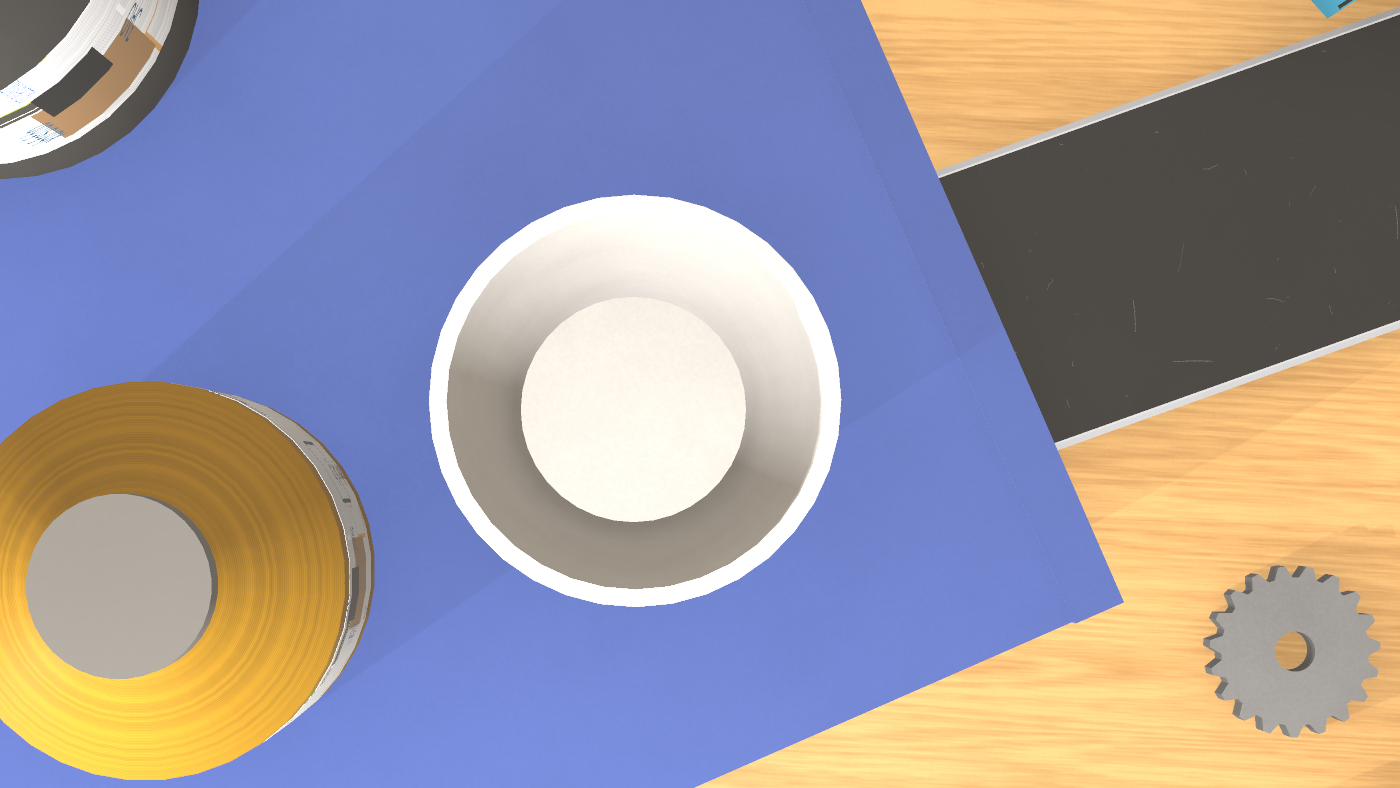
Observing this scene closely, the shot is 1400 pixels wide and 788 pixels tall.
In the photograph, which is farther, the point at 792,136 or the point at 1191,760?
the point at 1191,760

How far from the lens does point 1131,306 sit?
1.220m

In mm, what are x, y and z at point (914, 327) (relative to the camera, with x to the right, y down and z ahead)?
(41, -13, 934)

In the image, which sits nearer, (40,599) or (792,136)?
(40,599)

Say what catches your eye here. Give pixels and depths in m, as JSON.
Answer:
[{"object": "gear", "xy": [1322, 665], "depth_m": 1.214}, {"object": "cup", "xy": [635, 400], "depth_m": 0.929}]

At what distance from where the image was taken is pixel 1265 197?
48.08 inches

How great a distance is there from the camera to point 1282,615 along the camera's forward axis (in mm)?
1214

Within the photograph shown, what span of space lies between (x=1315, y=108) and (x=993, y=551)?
1.055 feet

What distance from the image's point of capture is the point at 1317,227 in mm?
1221

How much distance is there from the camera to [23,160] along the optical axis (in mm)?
894

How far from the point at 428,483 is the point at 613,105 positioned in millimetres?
81

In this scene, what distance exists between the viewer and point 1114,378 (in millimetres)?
1220

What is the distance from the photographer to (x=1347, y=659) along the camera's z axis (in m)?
1.214

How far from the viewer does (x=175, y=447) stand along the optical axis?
2.676 feet

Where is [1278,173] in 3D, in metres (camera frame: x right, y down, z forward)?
(0.146, -0.055, 1.221)

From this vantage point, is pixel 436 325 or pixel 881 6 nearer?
pixel 436 325

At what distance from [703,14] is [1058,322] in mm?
304

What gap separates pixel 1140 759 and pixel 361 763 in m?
0.345
